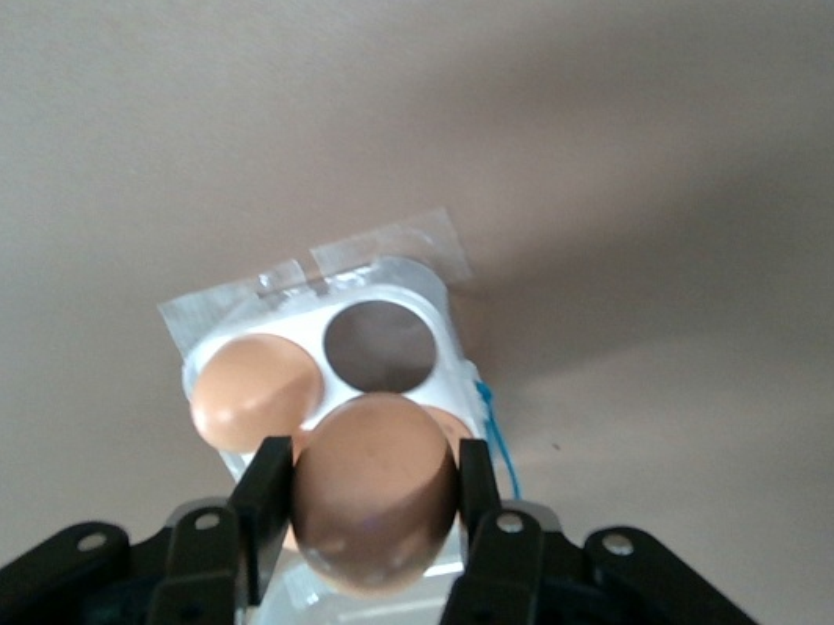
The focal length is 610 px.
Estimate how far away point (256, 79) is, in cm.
21.9
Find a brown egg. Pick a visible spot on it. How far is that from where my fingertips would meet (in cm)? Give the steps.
Where the fingertips would meet: at (377, 472), depth ≈ 16.4 cm
Brown egg: at (377, 480), depth ≈ 14.7 cm
Forward = object depth - fingertip depth = 14.7 - 16.4 = -1.7 cm
Right of the fingertips ≈ 0.1 cm
Down from the fingertips ≈ -0.4 cm
Straight-line distance = √(forward² + right² + down²) = √((-1.7)² + 0.1² + (-0.4)²) = 1.7 cm
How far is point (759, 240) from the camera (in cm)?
22.1
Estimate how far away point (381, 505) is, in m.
0.143
